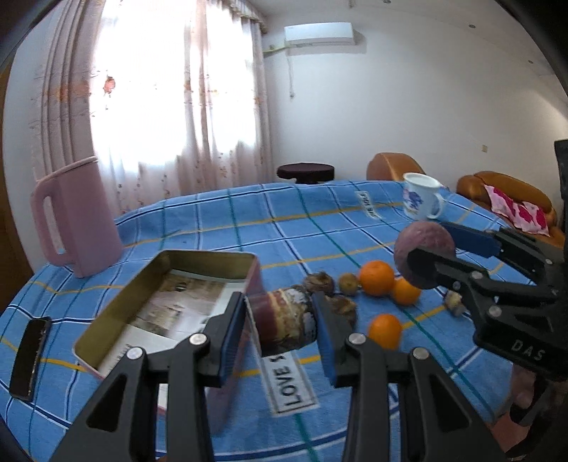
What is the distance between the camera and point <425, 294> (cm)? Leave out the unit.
22.9
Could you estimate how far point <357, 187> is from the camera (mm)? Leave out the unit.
502
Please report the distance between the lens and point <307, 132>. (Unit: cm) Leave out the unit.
232.8
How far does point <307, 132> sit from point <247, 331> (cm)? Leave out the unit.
257.7
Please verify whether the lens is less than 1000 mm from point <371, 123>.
No.
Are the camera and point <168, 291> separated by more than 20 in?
No.
